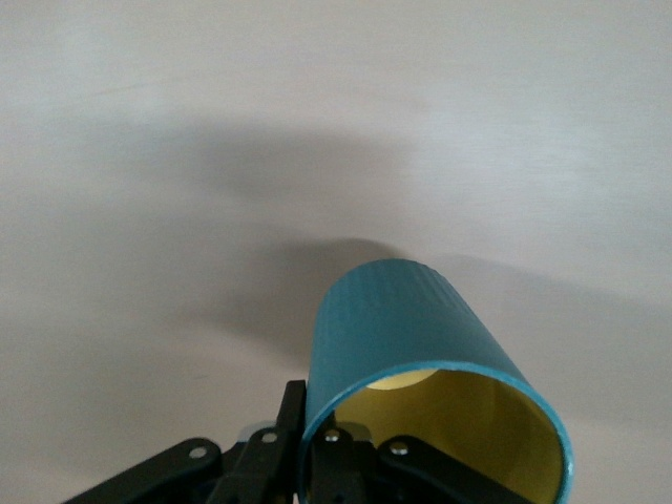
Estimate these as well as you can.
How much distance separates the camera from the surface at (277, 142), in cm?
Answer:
23.4 cm
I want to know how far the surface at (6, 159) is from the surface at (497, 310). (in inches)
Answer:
12.6 in
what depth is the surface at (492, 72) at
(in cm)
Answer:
21.2 cm
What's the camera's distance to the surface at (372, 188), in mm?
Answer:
234 mm
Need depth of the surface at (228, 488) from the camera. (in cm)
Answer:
8.8 cm
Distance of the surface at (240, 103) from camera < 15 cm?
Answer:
no
